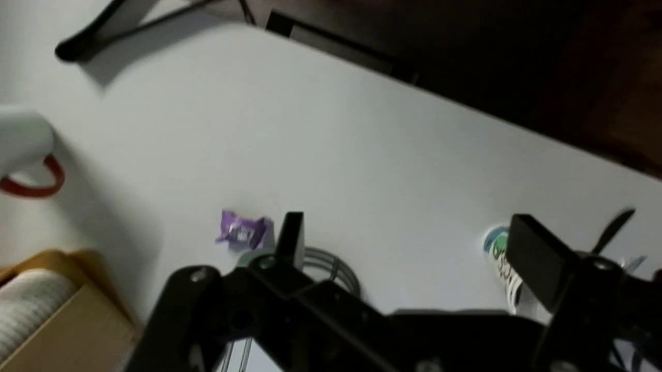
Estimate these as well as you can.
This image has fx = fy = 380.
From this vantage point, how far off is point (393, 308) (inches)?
21.7 inches
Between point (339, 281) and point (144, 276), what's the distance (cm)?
26.7 centimeters
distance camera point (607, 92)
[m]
0.987 meters
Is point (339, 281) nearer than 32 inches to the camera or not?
yes
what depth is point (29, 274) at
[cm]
45.4 centimeters
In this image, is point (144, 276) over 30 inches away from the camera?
no
